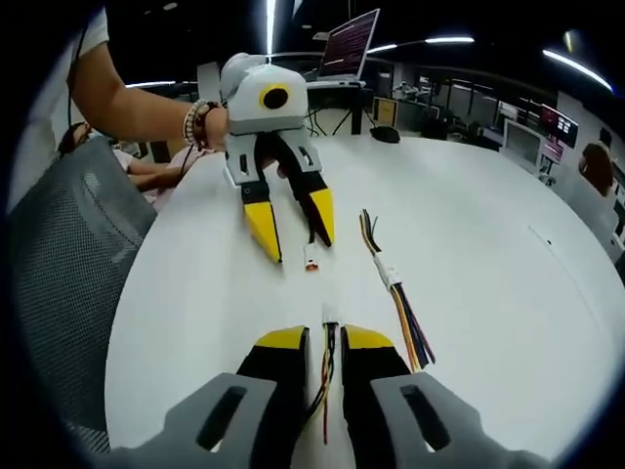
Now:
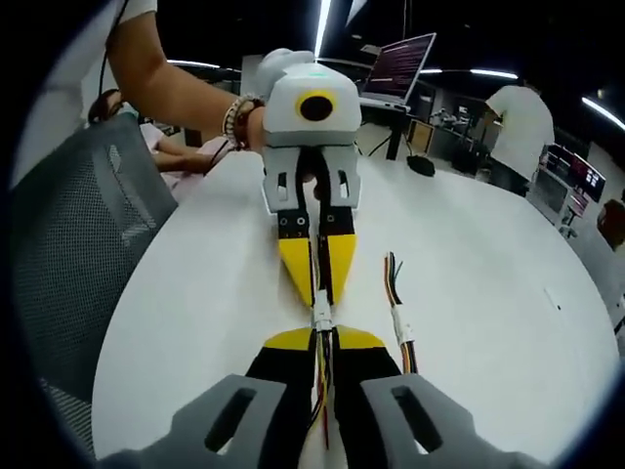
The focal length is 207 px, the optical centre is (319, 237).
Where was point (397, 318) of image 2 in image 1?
[380, 264]
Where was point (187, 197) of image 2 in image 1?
[165, 206]
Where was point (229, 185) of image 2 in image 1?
[202, 185]
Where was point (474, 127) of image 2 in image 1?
[437, 95]
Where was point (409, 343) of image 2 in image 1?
[397, 286]
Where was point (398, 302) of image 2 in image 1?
[378, 250]
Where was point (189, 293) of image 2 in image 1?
[180, 284]
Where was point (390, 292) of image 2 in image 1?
[369, 243]
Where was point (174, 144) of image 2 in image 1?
[144, 164]
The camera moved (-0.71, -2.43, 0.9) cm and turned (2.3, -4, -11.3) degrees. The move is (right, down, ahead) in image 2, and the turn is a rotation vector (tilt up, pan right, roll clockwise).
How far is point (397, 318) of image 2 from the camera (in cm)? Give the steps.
Same point in image 1: (380, 264)
Lens distortion: too large to triangulate
Estimated depth ≈ 14.8 cm
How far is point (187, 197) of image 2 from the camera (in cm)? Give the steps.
Same point in image 1: (165, 206)
Lens distortion: too large to triangulate
Estimated depth ≈ 27.1 cm
